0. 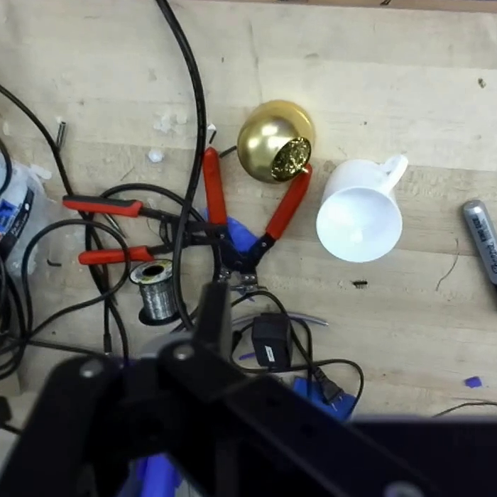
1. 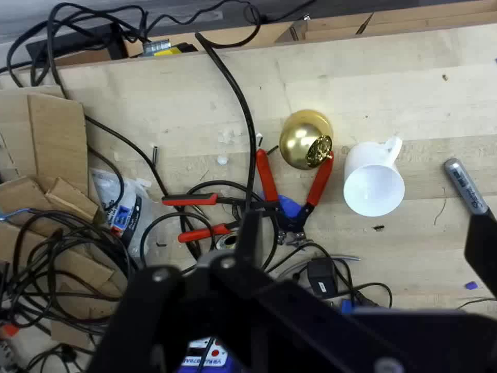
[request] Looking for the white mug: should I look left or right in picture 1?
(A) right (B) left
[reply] A
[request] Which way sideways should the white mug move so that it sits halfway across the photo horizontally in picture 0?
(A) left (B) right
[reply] A
